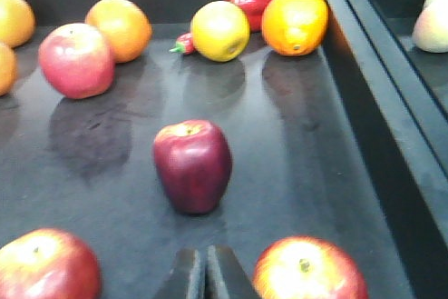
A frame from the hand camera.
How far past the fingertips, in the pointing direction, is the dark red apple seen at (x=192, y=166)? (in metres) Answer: 0.26 m in the pointing direction.
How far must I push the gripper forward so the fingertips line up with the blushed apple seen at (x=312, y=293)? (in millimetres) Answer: Close to 125 mm.
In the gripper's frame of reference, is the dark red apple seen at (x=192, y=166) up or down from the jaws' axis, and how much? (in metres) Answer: Go 0.07 m down.
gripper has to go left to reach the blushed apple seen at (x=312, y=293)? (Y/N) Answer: N
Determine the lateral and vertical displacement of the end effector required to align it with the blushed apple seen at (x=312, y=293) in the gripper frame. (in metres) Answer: Go 0.07 m right and 0.10 m down.
